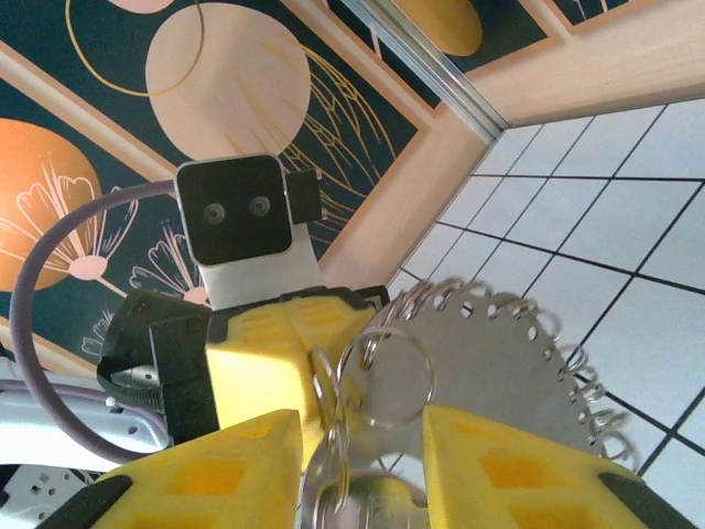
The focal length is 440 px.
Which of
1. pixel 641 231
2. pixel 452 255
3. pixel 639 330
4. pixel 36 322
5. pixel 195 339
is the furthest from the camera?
pixel 36 322

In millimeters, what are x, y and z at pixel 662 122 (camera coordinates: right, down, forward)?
(324, -153, 450)

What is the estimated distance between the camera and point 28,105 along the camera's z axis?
62.6cm

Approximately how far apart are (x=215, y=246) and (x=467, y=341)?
11.0cm

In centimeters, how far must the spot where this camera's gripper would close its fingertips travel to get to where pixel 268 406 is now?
2.7

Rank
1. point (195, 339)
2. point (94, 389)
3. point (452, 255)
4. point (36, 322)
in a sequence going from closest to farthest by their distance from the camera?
1. point (195, 339)
2. point (94, 389)
3. point (452, 255)
4. point (36, 322)

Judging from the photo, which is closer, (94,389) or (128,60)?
(94,389)

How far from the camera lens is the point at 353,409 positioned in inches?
4.16

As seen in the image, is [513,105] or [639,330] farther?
[513,105]

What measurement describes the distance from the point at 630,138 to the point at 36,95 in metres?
0.788

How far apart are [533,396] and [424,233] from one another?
65.9cm

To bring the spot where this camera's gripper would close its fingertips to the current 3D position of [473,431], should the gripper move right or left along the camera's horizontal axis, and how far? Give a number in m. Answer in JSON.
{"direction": "right", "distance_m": 0.019}

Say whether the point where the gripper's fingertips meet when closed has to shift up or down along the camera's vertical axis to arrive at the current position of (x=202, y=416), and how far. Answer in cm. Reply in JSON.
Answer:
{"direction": "down", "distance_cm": 2.3}

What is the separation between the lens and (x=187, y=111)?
26.84 inches

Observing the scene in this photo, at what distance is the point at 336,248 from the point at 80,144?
0.432 m

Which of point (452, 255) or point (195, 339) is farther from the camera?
point (452, 255)

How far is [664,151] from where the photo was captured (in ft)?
1.394

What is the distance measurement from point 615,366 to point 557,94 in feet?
1.406

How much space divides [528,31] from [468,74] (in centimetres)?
18.2

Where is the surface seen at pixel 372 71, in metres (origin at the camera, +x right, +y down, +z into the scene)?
(0.035, -0.335, 0.734)

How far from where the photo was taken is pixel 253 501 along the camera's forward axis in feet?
0.192

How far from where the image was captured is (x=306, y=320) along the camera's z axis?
134mm

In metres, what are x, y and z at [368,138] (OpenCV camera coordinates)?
(0.028, -0.227, 0.757)

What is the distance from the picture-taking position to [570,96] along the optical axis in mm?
595

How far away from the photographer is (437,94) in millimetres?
766

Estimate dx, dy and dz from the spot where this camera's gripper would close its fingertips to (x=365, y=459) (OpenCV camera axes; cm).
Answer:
(0.1, 1.1, 1.2)

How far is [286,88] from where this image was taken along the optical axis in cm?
70.9
